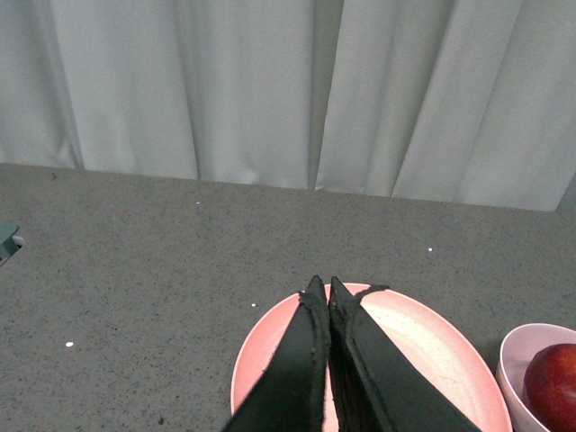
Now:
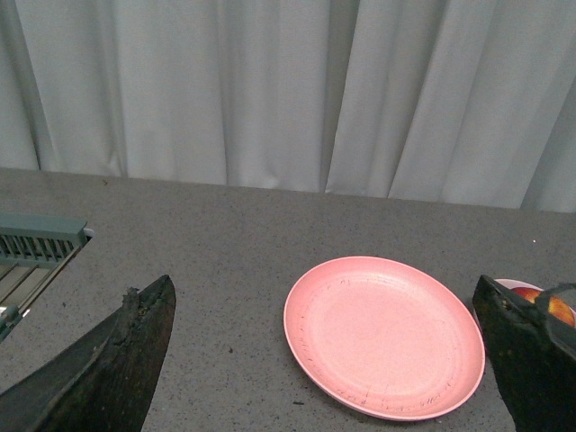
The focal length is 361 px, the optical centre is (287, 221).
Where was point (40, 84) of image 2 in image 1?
out of view
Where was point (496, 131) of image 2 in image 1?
[530, 116]
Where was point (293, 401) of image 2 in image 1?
out of view
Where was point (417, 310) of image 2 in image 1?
[420, 362]
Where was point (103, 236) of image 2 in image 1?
[34, 246]
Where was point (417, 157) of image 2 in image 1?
[427, 148]
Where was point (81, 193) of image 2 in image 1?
[22, 190]
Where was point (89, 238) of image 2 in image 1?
[19, 247]
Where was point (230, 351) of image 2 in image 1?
[160, 422]
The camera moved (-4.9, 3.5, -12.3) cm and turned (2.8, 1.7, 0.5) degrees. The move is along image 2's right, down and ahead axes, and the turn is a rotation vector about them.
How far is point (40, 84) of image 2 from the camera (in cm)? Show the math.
Match in image 1: out of view, so can't triangulate
Depth by eye: about 64.2 cm
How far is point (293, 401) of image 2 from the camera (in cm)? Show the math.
Match in image 1: out of view, so can't triangulate
Depth by eye: about 36.1 cm
